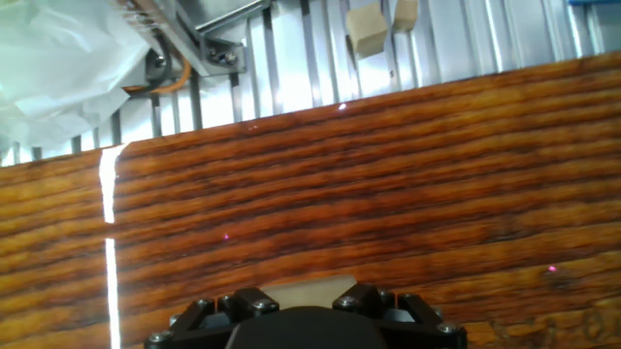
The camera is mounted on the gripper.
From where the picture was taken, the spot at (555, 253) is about 393 millimeters away.
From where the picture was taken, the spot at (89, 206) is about 410 millimeters away.
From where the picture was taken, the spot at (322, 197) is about 406 millimeters away.
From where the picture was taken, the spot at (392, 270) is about 395 millimeters away.
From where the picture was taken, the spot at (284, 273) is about 397 millimeters away.
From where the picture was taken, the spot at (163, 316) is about 394 millimeters away.
